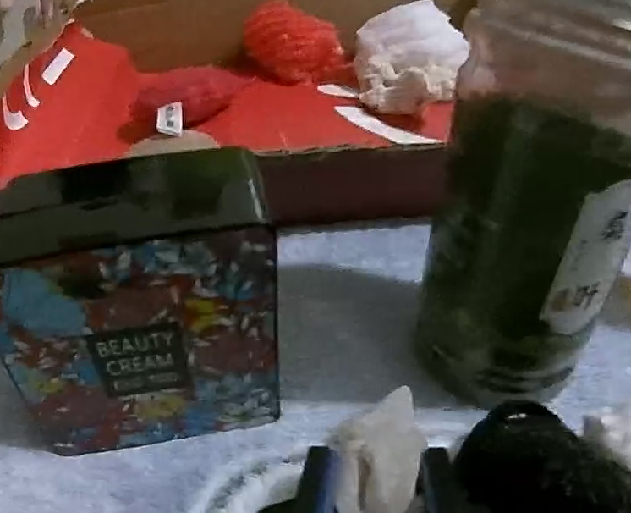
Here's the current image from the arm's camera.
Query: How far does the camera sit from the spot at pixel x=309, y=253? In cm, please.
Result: 20
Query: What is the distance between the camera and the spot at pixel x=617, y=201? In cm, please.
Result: 10
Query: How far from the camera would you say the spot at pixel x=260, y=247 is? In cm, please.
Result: 11
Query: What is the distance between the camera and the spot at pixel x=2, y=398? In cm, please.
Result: 14
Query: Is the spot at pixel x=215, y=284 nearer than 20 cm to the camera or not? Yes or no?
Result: Yes.
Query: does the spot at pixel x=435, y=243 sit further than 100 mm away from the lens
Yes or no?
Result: Yes.
